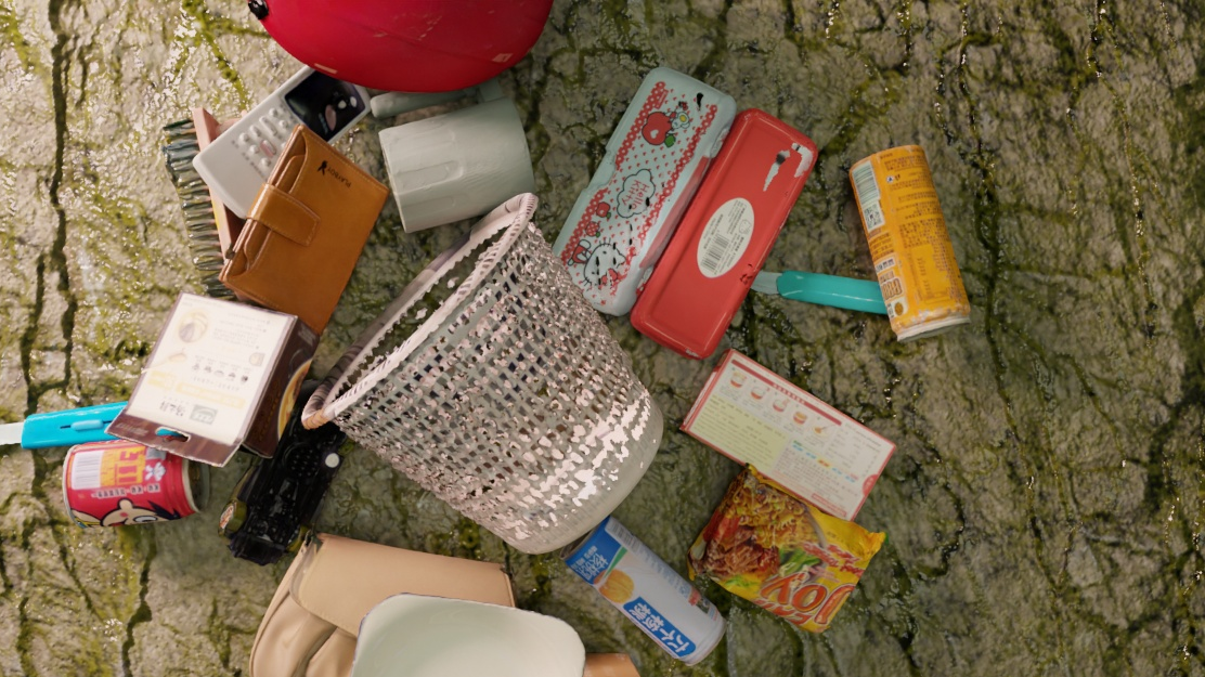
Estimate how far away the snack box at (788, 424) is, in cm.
80.5
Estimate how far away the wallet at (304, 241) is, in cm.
75.1
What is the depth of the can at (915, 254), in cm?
77.8
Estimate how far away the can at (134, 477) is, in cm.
77.1
